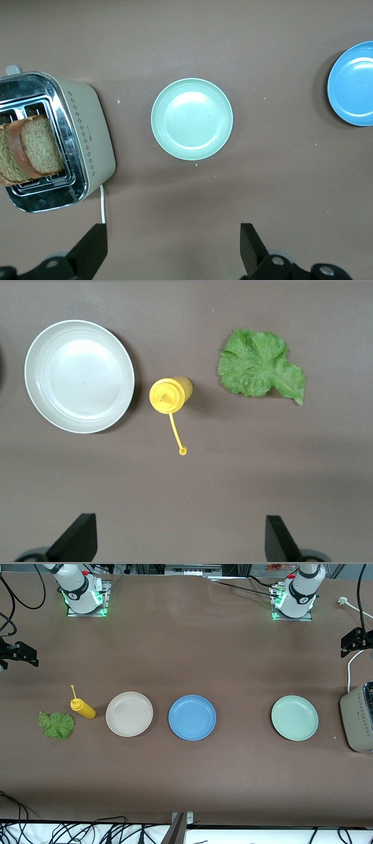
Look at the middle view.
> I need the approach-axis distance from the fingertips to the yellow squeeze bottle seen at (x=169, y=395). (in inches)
about 8.6 in
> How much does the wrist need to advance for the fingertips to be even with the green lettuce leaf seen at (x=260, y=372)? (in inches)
about 13.4 in
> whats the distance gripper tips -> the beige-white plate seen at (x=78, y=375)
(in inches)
about 17.3 in
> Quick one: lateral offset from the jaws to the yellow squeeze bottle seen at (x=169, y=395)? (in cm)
2.9 cm left
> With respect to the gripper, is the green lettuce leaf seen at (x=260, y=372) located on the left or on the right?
right
